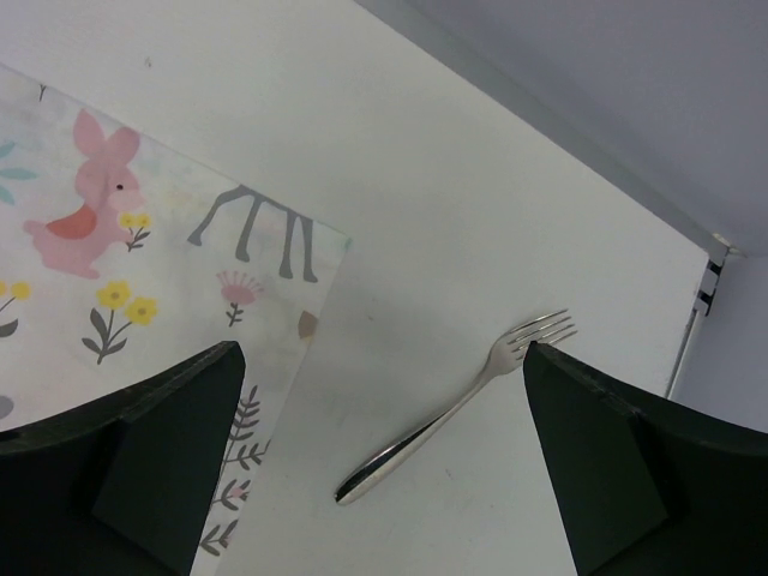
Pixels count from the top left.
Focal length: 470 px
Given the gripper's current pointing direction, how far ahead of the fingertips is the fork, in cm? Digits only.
11.8
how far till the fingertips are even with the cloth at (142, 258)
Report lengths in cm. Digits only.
8.1
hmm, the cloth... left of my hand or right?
left
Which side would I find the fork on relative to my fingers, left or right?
right
